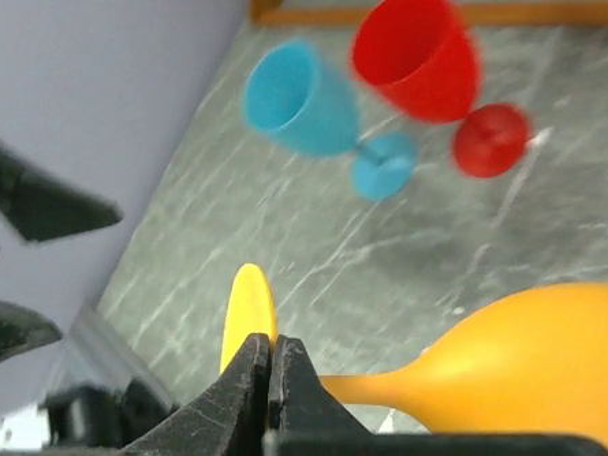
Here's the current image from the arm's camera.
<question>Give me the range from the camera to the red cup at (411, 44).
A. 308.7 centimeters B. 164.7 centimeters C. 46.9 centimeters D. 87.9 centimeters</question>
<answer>C.</answer>
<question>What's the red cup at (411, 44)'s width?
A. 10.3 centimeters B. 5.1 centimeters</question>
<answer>A.</answer>
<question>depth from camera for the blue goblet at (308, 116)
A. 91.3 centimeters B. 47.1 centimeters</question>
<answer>B.</answer>
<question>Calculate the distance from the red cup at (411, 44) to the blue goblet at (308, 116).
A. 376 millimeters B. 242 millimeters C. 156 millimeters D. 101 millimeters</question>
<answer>D.</answer>
